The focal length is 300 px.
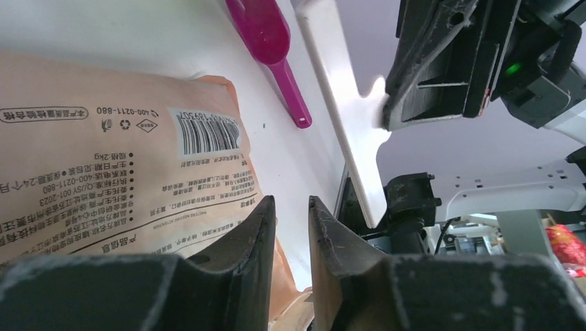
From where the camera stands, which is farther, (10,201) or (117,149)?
(117,149)

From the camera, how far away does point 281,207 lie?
35.3 centimetres

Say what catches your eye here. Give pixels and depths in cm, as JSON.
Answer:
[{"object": "clip", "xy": [346, 103], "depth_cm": 14.6}]

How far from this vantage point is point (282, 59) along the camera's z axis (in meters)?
0.391

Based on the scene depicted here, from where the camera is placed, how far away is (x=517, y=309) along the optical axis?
3.0cm

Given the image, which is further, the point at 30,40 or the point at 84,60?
the point at 84,60

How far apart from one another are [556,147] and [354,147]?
0.716 metres

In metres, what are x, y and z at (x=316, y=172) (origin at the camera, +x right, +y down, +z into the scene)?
(0.036, 0.010, 0.482)

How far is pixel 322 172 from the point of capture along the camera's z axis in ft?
1.651

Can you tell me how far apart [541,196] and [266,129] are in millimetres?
390

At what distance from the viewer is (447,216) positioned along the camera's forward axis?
449 mm

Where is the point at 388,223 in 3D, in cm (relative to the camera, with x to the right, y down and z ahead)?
(15.2, 9.2, 47.9)

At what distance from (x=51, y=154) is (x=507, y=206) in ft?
1.682

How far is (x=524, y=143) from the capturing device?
0.688 meters

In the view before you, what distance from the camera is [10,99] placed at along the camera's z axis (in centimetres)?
10.5

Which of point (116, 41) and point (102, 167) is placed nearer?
point (102, 167)

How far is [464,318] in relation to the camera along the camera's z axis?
0.098ft

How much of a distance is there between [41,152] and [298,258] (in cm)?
28.8
